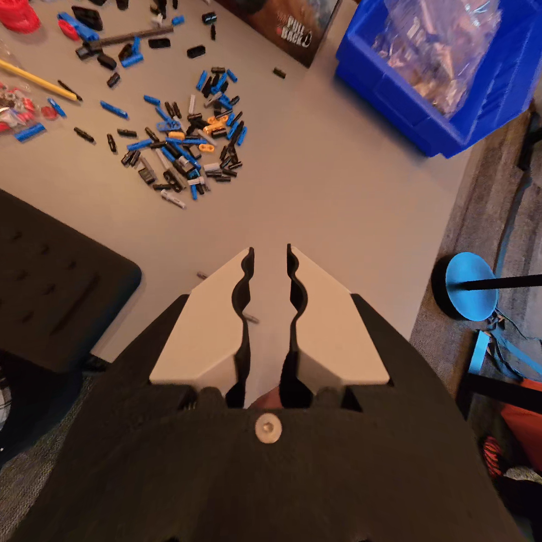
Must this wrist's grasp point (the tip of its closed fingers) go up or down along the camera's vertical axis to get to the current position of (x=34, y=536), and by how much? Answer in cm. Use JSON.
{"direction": "down", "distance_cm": 6.0}

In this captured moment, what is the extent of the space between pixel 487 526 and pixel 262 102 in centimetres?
34.7

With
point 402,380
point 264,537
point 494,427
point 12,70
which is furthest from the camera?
point 494,427

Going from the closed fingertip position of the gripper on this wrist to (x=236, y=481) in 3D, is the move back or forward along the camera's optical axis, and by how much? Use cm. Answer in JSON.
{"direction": "back", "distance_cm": 11.0}

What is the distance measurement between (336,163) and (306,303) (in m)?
0.263

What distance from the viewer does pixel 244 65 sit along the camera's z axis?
0.277 m

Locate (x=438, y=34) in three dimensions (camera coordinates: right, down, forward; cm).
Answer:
(19.4, -27.4, 26.4)

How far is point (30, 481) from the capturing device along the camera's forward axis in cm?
71.1

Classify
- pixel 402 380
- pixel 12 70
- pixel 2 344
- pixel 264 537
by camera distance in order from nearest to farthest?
pixel 264 537, pixel 402 380, pixel 2 344, pixel 12 70

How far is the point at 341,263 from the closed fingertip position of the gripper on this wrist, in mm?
148

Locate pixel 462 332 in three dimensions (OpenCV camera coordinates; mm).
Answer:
(1039, 335, 1234)

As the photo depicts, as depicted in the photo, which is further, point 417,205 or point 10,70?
point 417,205

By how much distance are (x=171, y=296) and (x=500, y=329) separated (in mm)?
1819

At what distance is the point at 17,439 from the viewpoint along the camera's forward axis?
32.0 centimetres

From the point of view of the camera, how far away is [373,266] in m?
0.285

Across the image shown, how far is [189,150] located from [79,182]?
0.343 ft

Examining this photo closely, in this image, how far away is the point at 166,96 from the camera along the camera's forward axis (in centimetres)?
24.5

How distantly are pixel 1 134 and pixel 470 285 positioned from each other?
160.9 cm

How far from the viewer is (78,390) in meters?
0.428

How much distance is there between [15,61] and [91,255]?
7.72 inches

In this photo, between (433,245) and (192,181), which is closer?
(192,181)

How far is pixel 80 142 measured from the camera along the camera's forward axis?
21.5cm

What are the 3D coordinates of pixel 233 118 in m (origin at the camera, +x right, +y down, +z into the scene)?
(-0.043, -0.175, 0.261)

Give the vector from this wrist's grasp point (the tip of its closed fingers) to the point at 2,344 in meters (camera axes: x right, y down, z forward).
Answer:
(-0.194, 0.068, 0.012)

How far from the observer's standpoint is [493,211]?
143.1 cm

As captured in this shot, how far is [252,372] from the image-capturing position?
226mm

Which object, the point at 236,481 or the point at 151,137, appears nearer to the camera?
the point at 236,481
